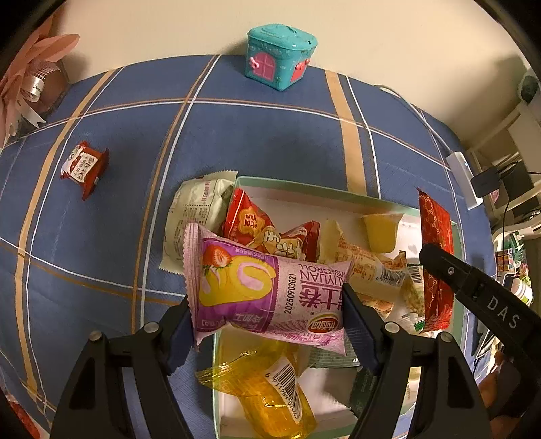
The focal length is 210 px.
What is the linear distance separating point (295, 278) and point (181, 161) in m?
0.170

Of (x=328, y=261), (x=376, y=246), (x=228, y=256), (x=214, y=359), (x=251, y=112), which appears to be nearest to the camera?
(x=228, y=256)

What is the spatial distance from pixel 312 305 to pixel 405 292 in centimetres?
14.9

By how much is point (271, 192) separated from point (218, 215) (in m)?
0.058

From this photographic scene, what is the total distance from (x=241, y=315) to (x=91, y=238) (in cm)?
18.7

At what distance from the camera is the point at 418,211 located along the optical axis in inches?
7.72

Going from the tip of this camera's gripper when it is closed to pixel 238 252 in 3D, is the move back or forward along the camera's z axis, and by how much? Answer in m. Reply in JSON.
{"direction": "back", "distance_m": 0.034}

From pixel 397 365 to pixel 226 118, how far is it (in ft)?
0.862

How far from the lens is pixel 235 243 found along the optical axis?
10.3 cm

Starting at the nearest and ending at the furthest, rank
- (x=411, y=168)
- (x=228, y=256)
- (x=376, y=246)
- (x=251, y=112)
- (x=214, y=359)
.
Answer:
(x=228, y=256)
(x=214, y=359)
(x=376, y=246)
(x=251, y=112)
(x=411, y=168)

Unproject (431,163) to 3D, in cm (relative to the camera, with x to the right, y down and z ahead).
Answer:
(28.3, -12.0, 26.8)

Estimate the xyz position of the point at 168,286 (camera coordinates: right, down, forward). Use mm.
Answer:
(-87, 47, 160)

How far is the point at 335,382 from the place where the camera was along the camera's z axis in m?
0.155

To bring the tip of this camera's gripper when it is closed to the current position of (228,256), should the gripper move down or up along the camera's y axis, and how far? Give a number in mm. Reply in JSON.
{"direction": "up", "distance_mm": 23}

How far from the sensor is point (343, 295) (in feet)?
0.318

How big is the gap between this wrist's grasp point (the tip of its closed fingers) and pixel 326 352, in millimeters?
69

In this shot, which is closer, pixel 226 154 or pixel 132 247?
pixel 132 247

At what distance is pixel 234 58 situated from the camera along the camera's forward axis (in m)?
0.265

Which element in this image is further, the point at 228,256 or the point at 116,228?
the point at 116,228

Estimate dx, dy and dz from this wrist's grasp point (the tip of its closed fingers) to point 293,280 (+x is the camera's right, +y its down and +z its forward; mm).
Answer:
(11, -12, -36)

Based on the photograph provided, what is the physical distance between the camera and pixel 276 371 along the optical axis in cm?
11.8

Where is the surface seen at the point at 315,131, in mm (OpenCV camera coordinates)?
(57, -123, 230)

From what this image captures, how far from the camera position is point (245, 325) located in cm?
8.7

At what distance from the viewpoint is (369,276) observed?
0.470 ft

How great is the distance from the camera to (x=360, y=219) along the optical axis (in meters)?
0.204

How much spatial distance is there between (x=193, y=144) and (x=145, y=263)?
13.1 cm

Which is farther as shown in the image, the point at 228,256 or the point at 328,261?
the point at 328,261
